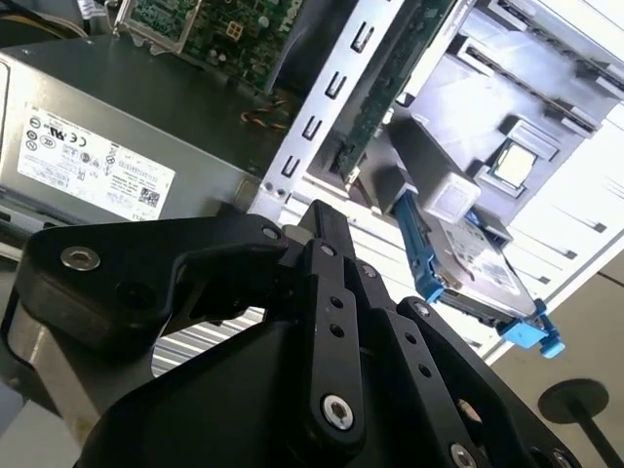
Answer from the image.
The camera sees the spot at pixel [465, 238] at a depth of 13.1 inches.
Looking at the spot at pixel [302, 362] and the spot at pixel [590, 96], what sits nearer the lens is the spot at pixel [302, 362].
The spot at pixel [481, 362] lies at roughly 3.9 inches from the camera.
